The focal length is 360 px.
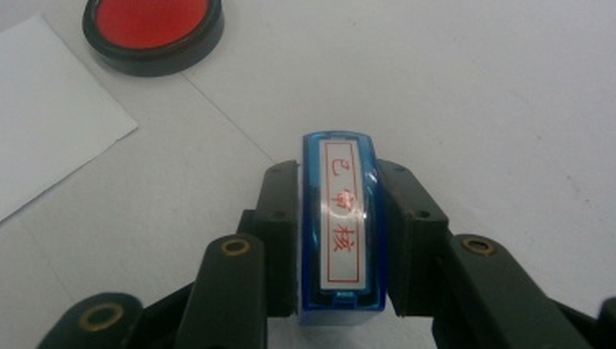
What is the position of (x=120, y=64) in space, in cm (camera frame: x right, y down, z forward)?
(-9.0, -5.3, 16.8)

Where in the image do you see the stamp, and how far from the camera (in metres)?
[341, 220], 0.086 metres

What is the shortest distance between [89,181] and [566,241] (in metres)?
0.198

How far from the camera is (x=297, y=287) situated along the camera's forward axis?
81 millimetres

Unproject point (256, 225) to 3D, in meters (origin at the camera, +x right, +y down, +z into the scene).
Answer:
(-0.011, 0.011, 0.076)

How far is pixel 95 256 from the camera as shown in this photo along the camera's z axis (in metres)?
0.137

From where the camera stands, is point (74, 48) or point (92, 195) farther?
point (74, 48)

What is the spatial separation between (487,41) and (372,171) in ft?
0.460

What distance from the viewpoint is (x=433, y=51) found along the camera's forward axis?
7.23 inches

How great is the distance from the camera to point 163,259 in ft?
0.449

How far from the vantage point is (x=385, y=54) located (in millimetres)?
182

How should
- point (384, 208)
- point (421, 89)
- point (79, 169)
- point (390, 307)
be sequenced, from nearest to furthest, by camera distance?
point (384, 208)
point (390, 307)
point (79, 169)
point (421, 89)

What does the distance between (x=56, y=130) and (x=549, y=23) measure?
0.845ft

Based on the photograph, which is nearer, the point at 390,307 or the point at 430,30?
the point at 390,307

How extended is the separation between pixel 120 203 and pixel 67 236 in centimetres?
2.3

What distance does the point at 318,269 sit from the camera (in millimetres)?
84

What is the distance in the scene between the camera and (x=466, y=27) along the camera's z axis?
0.192 meters

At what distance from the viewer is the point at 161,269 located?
0.135 metres
